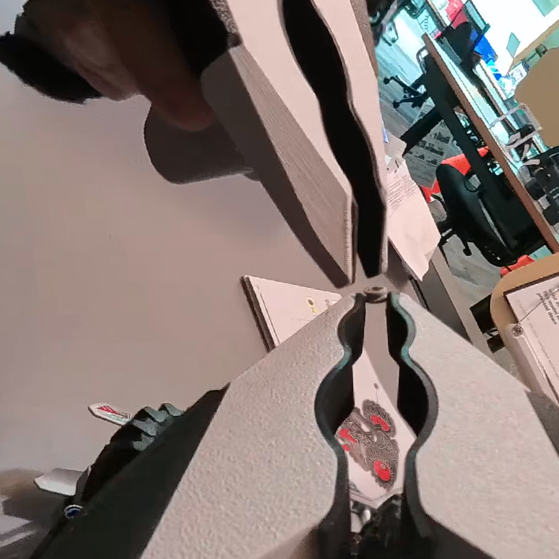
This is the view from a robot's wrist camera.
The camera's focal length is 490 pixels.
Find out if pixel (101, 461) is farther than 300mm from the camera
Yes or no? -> No
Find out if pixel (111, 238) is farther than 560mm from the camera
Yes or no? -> No
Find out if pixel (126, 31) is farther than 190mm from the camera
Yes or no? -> No
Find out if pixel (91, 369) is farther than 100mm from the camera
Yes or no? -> Yes
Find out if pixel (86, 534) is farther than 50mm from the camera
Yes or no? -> Yes
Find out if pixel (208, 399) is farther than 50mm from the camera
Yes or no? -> Yes
